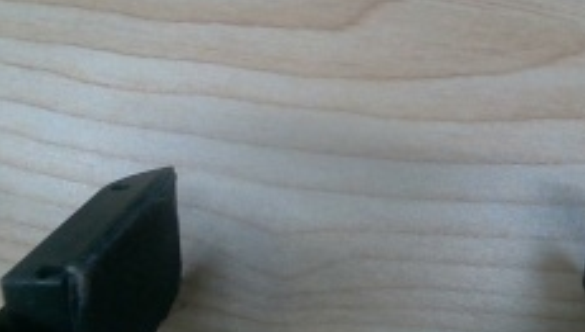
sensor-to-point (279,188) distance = 0.115 metres.
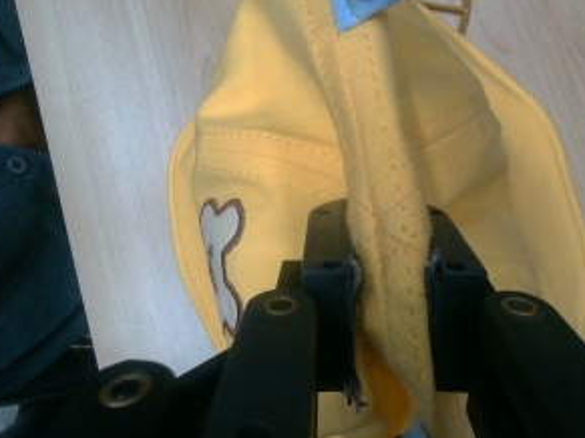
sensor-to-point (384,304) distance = 0.086 metres.
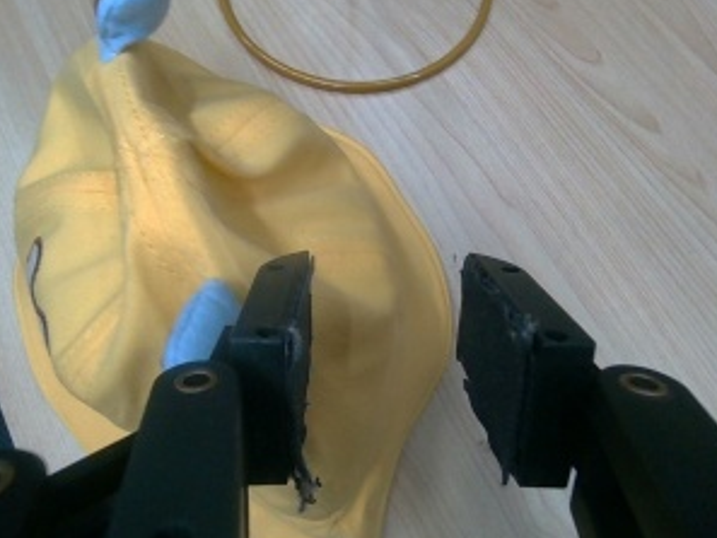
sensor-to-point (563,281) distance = 0.258 metres.
